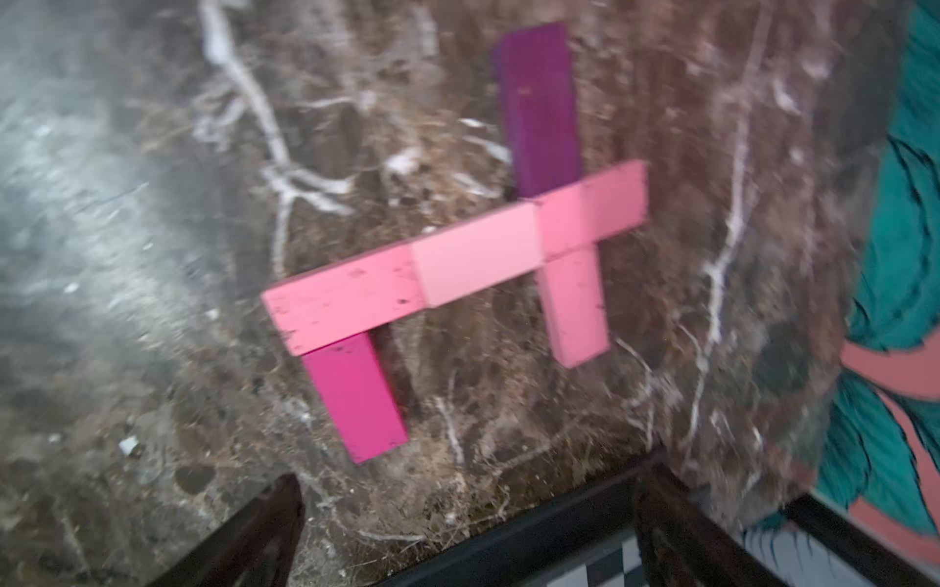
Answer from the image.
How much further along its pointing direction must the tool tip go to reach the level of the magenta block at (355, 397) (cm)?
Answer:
Approx. 5.7 cm
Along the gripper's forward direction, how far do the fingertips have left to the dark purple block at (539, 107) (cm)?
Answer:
Approx. 9.8 cm
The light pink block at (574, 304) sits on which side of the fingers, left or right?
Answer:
Right
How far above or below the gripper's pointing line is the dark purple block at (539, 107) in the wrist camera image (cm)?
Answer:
Up by 9.4 cm
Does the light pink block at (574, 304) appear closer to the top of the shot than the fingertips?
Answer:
Yes
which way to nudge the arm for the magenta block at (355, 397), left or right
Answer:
Left
